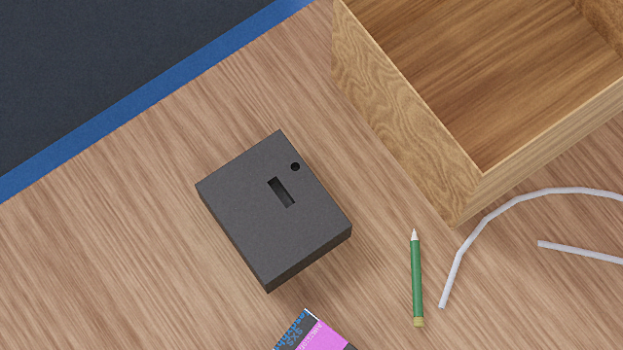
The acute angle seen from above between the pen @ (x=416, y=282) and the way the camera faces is 1°.
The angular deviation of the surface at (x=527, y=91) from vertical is 90°.
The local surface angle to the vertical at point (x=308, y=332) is 90°.
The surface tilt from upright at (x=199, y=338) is 90°.
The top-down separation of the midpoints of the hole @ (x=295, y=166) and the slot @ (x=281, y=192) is 3 cm.
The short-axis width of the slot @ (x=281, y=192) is 1 cm.
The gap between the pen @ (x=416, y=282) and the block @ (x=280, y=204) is 5 cm.
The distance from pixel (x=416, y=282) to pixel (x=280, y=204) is 14 cm.
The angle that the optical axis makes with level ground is 71°.
